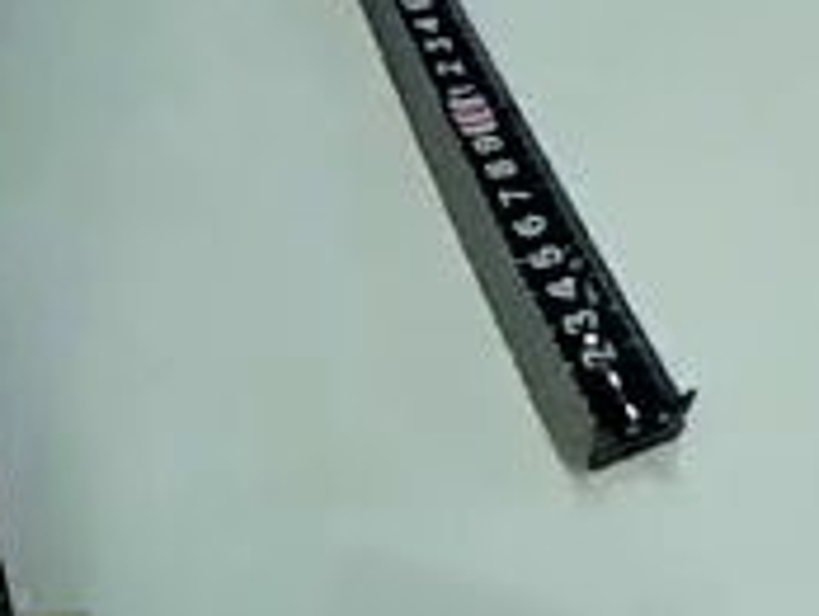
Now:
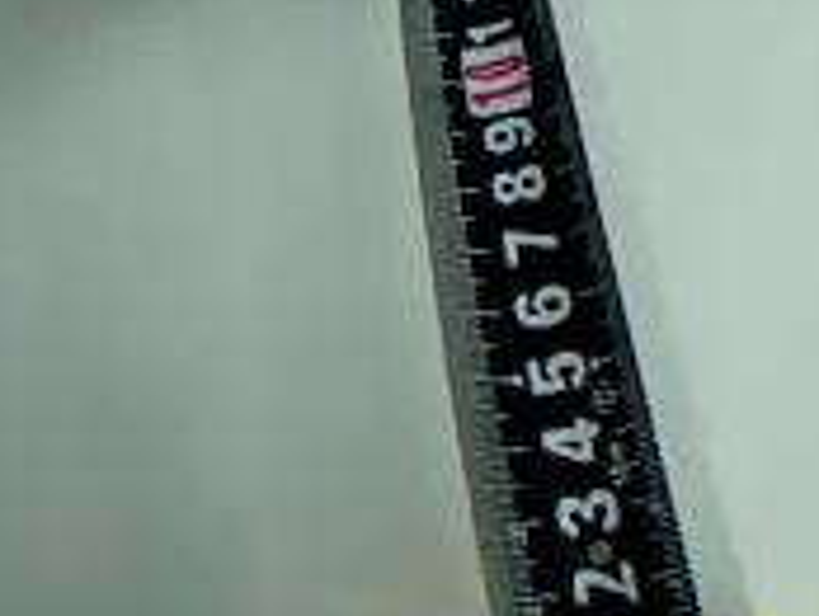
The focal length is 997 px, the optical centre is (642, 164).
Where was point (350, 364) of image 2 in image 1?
[344, 105]
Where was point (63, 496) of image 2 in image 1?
[182, 196]
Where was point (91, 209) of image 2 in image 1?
[172, 65]
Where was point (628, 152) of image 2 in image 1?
[471, 4]
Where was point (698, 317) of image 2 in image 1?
[518, 64]
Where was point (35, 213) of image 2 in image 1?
[134, 73]
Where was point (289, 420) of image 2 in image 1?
[315, 134]
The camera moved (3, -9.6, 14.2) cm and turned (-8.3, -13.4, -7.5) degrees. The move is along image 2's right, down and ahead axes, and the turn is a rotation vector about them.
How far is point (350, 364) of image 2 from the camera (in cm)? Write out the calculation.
Same point in image 1: (344, 105)
Lens distortion: too large to triangulate
Estimated depth ≈ 14.6 cm
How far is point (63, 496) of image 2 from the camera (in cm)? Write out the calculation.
Same point in image 1: (182, 196)
Lens distortion: too large to triangulate
Estimated depth ≈ 13.4 cm
